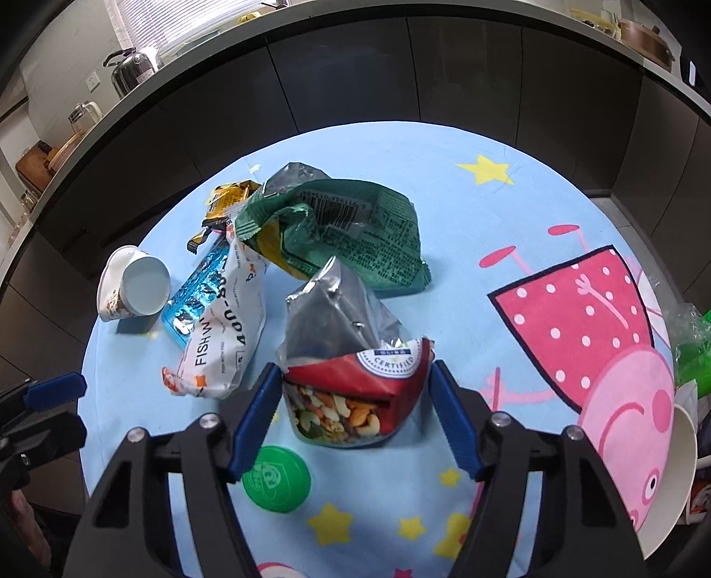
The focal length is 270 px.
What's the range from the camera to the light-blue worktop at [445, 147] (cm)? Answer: about 23.9 centimetres
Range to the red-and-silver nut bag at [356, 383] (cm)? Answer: about 9.9 centimetres
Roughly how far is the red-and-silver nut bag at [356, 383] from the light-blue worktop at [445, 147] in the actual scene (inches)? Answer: about 9.8 inches
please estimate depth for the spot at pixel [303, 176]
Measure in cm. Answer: about 12.9 centimetres
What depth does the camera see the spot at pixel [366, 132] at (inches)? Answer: about 11.3 inches
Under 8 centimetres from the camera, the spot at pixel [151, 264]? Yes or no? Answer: no
